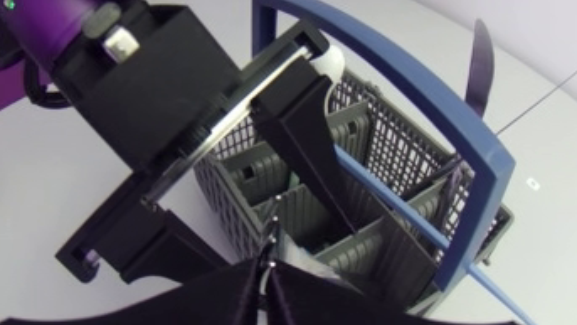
Work out how far the spot at <219, 248> is from the camera's viewpoint. Answer: It's 34.5cm away.
Compute the depth of the spot at <113, 103> in camera coordinates. Answer: Looks like 9.2cm.
is the spot at <10, 303> behind the spot at <73, 73> depth-wise
Reply YES or NO. Answer: YES
What's the camera's distance to the spot at <313, 41>? Answer: It's roughly 17.9cm from the lens.
